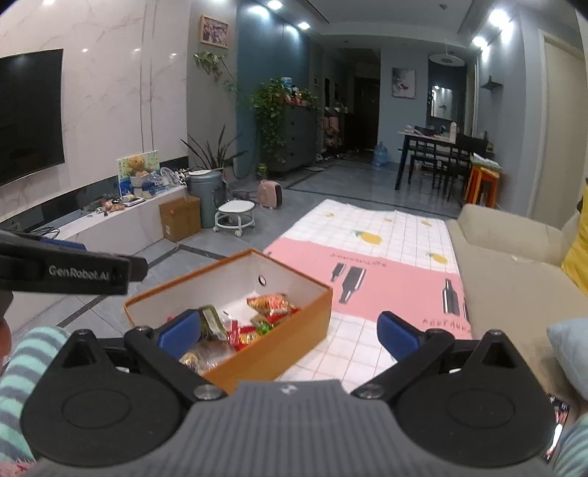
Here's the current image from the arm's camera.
Question: Give me the range from the camera to the mat @ <386, 272>. Use feet. A rough figure will do. Number only.
Answer: 2

Question: Tell me the distance from the camera to the beige sofa @ <515, 264>. Use feet. A rough figure will do. Number only.
Answer: 2

Question: Compare the point at <504, 264> with the point at <202, 144>: which one is closer to the camera?
Answer: point at <504, 264>

Question: Report the depth value at the point at <182, 230>. Use feet. A rough figure will do. Number only.
Answer: 5

Question: Say the depth of the point at <94, 211>. Use feet. A rough figure will do. Number only.
Answer: 4

